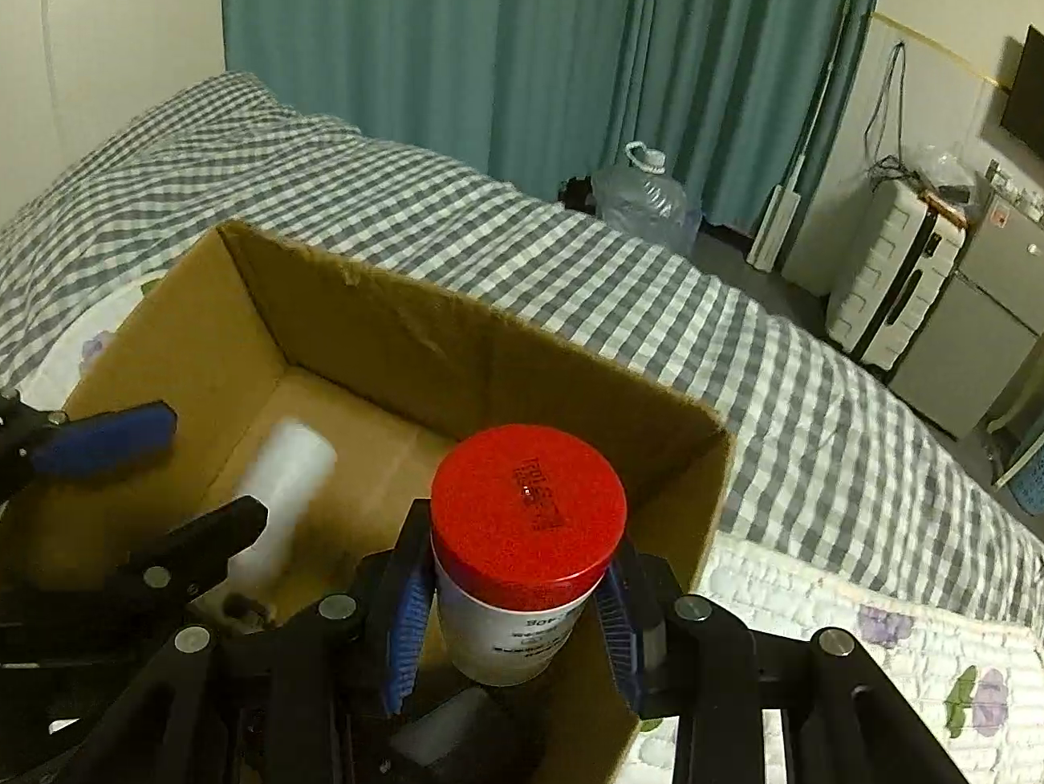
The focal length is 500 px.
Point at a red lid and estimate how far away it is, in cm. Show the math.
Position in the image: (525, 503)
Endpoints: (432, 517), (625, 517)
Apparent span = 625 − 432 = 193 px
Physical span ≈ 3.5 cm
Distance = focal length × physical span ÷ apparent span = 500 × 3.5 ÷ 193 = 9.1 cm
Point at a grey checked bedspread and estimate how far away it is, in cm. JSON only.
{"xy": [837, 481], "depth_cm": 24.2}
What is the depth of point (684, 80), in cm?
162.3
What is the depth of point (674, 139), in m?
1.810
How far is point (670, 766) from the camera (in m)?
0.167
